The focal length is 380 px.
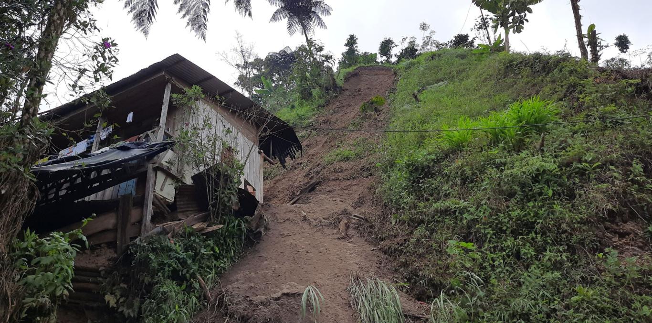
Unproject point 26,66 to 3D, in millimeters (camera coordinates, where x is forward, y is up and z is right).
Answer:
(4121, 1015, -3213)

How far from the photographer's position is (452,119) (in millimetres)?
10969

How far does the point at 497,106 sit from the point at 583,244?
6074mm

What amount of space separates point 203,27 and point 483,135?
753cm

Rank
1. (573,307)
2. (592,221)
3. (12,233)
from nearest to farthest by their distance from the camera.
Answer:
(12,233), (573,307), (592,221)

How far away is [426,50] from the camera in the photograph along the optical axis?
2645 cm

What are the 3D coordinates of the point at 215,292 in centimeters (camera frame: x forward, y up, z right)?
(630, -214, -181)

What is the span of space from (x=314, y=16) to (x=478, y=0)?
38.8ft

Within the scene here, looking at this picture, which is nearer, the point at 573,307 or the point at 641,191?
the point at 573,307

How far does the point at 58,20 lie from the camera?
182 inches

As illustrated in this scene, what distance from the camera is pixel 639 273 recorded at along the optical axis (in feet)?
15.7

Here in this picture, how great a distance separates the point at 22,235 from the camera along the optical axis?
536cm

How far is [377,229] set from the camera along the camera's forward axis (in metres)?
8.04

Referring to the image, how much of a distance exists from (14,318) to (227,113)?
672 centimetres

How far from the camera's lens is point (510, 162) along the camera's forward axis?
7.22 m

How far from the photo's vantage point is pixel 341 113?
18031 millimetres

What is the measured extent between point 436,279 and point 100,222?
544 cm

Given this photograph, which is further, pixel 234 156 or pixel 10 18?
pixel 234 156

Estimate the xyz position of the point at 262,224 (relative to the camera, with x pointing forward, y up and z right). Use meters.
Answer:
(8.12, -1.34, -1.35)

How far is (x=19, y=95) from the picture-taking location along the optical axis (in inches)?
159

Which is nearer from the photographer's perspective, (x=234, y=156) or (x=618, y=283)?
(x=618, y=283)

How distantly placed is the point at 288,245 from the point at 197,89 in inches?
144

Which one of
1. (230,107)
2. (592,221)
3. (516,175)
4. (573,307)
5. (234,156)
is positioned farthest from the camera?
(230,107)
